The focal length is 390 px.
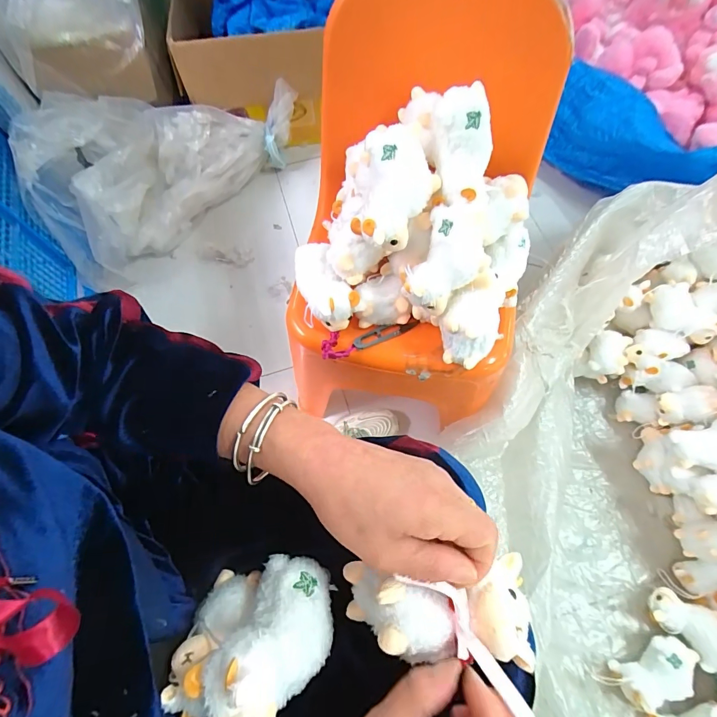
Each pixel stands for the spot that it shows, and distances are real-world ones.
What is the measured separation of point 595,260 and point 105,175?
3.192 feet

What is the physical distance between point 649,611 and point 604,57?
121.0cm

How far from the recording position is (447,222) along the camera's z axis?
42.1cm

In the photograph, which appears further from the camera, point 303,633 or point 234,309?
point 234,309

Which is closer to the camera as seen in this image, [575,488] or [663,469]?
[663,469]

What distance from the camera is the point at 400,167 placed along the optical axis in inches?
16.52

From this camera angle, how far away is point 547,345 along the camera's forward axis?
642 mm

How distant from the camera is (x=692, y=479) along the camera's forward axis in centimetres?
65.2

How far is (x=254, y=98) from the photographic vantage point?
3.174 ft

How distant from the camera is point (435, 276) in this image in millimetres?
443

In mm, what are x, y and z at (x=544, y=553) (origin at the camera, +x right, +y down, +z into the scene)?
(267, 281, 564)

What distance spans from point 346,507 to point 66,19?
1117 mm

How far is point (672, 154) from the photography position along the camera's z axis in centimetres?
80.9

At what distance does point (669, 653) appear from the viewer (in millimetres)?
618

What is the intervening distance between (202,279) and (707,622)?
117.0cm

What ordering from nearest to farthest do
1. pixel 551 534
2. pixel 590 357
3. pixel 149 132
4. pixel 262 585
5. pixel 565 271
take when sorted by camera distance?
1. pixel 262 585
2. pixel 551 534
3. pixel 565 271
4. pixel 590 357
5. pixel 149 132

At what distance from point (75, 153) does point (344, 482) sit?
93.8 cm

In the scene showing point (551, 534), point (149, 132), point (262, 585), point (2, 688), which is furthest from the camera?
point (149, 132)

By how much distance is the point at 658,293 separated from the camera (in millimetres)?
726

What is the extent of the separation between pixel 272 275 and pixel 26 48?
63.3cm

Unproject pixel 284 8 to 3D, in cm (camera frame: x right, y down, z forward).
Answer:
(-16.5, -77.8, 87.1)

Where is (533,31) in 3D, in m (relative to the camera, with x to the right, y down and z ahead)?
(0.182, -0.338, 0.405)

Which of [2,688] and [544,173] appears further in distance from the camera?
[544,173]
